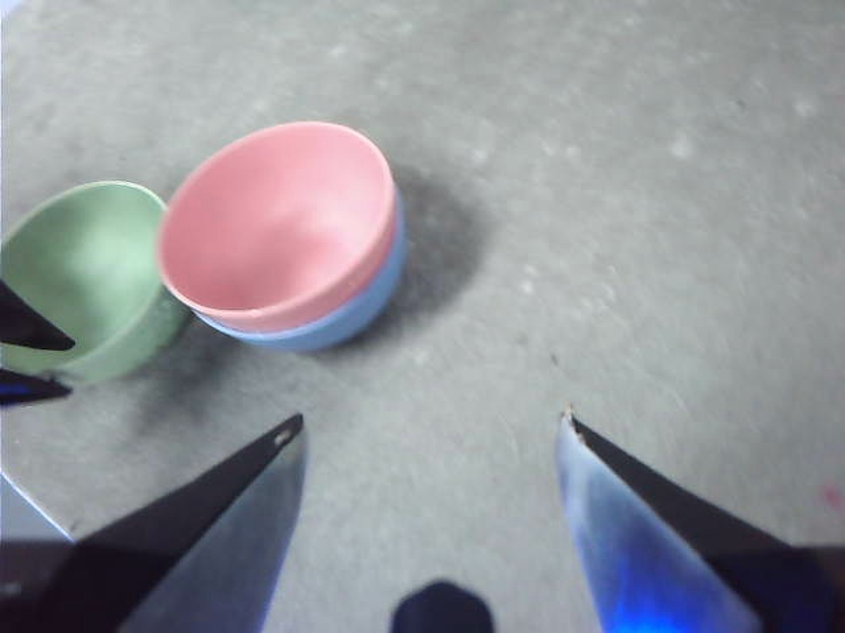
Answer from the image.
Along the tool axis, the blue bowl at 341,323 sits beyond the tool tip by 18.8 centimetres.
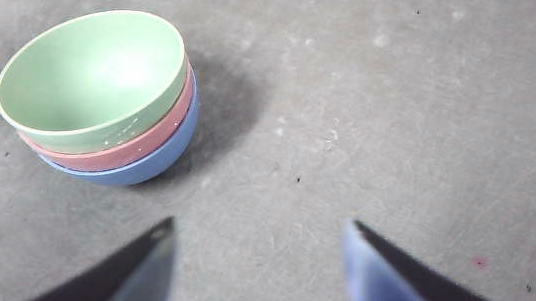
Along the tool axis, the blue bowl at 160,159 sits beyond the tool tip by 22.2 centimetres.
